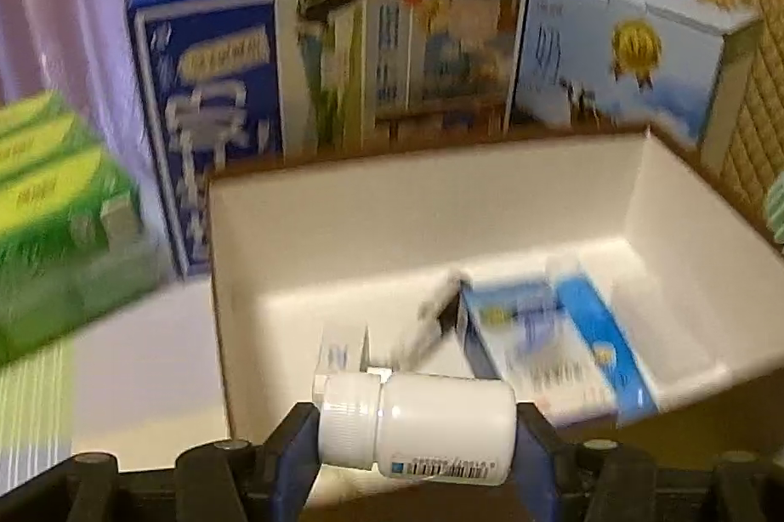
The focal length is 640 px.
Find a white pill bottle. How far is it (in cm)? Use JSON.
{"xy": [423, 425], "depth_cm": 14.0}
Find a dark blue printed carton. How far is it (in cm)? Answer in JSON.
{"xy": [332, 53], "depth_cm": 40.8}
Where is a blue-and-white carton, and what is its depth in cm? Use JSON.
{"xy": [561, 344], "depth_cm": 39.2}
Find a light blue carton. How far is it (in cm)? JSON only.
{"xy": [636, 53], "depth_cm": 47.6}
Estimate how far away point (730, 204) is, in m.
0.41
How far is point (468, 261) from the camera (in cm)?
50.7
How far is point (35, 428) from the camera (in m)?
0.36
